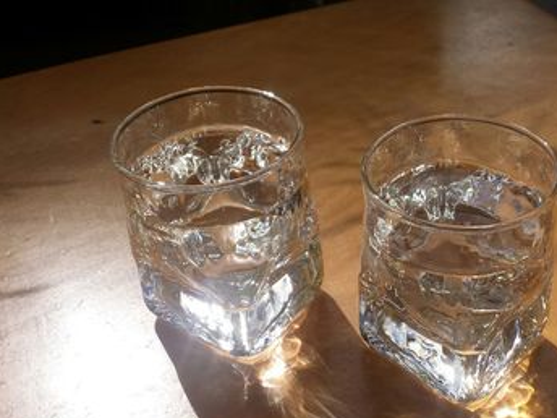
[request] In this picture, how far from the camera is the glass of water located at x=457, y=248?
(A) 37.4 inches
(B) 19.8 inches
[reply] B
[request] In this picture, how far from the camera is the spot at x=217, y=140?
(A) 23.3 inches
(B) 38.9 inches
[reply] A
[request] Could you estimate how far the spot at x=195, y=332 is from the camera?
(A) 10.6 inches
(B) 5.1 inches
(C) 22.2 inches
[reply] C
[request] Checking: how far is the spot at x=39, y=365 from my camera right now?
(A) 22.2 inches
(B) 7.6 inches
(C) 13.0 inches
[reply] A
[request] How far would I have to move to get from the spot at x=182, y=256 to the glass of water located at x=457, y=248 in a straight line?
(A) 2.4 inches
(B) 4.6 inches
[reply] B
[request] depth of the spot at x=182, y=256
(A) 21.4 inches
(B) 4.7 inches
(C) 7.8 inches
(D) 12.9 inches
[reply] A
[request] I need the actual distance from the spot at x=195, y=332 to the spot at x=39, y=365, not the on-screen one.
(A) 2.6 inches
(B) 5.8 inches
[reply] A
